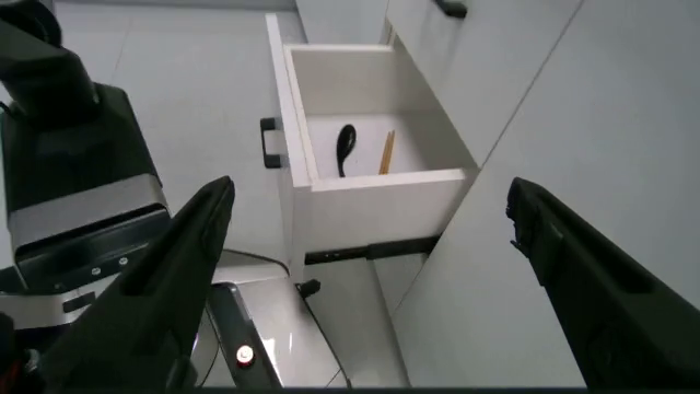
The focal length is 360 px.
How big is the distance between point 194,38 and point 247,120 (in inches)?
22.02

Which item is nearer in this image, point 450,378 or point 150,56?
point 450,378

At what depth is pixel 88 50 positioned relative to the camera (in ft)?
4.463

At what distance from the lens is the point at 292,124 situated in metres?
0.417

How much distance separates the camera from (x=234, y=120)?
116.4 cm

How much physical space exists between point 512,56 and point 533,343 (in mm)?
269

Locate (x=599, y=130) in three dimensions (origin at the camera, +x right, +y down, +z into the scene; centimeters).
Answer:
(17.8, -4.8, 24.8)

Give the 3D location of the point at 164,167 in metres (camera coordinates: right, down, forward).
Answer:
(-0.540, -0.093, 1.054)

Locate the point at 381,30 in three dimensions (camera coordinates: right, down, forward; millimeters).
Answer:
(62, -305, 639)

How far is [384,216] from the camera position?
1.498 ft

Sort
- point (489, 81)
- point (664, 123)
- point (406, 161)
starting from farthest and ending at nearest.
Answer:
point (406, 161) > point (489, 81) > point (664, 123)

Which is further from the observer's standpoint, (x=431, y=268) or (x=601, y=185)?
(x=431, y=268)

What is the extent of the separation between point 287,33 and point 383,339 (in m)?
1.305

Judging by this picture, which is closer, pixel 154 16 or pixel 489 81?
pixel 489 81

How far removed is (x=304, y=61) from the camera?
0.601 metres

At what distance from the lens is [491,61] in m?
0.358

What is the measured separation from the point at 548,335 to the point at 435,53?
349 mm

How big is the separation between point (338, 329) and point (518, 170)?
56.1 centimetres

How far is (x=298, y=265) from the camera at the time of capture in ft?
1.587

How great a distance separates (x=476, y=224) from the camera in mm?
407

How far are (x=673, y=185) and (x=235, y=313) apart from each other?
0.550 m

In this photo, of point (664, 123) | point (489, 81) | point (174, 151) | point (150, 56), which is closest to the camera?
point (664, 123)

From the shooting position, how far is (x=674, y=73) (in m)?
0.201
